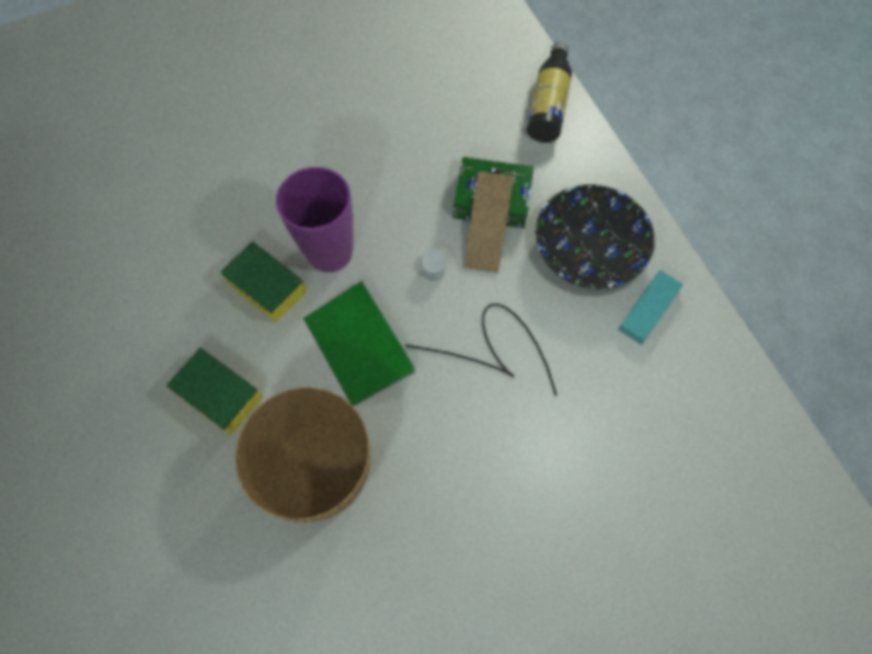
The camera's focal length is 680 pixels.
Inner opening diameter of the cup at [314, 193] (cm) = 9.0
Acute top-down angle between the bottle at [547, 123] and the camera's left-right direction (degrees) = 78
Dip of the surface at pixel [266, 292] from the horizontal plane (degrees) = 0
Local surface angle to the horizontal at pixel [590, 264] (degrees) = 1
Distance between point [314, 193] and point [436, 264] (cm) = 19.8
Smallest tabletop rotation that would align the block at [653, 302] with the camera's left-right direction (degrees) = 53
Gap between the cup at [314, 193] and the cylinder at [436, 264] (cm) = 10.2
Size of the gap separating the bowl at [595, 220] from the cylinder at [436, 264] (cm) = 13.1
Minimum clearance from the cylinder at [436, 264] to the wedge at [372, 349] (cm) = 8.5
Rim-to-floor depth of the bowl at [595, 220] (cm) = 4.2
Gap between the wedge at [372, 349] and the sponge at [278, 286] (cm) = 2.3
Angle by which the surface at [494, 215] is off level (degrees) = 26
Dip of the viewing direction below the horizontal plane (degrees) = 67
